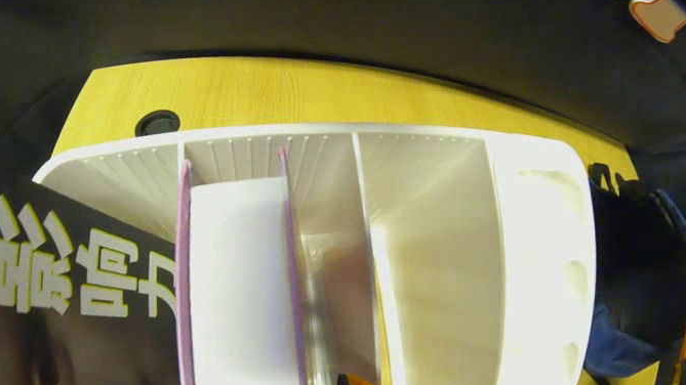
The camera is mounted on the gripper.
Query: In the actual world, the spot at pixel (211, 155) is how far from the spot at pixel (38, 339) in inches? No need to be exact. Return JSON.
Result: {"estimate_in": 5}
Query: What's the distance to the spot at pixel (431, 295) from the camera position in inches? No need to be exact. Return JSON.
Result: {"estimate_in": 10}
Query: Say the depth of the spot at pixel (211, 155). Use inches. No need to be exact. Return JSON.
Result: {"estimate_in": 6}
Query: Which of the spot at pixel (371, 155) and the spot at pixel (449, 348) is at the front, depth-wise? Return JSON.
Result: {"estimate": "spot at pixel (371, 155)"}
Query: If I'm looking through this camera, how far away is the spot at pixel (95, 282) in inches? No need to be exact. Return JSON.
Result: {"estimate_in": 4}
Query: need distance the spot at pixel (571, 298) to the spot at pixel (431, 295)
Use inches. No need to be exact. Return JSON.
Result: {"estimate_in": 5}
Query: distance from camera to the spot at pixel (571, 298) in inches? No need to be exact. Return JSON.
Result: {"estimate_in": 7}
